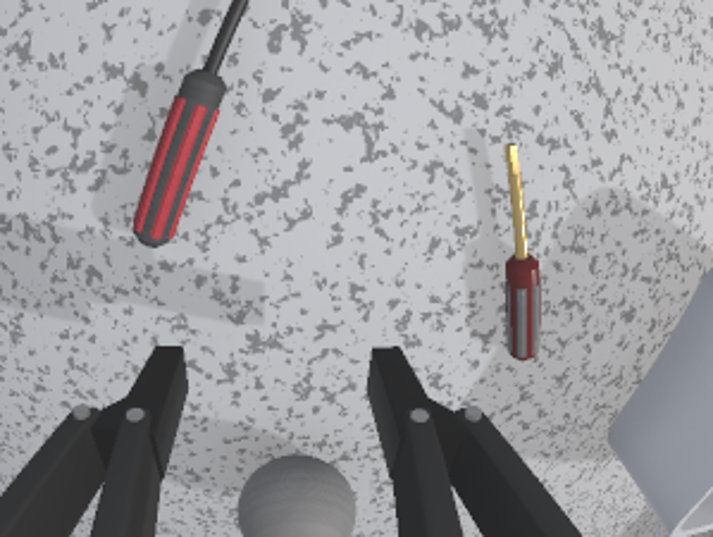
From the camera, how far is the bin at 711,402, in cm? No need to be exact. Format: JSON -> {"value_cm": 16}
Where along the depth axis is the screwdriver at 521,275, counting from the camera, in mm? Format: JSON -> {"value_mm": 152}
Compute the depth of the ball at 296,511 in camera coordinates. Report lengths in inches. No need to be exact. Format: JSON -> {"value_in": 6}
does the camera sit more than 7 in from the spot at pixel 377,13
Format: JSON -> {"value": false}
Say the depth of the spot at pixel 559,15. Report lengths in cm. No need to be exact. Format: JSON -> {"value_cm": 13}
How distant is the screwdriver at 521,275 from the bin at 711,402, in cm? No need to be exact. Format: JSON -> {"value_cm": 14}
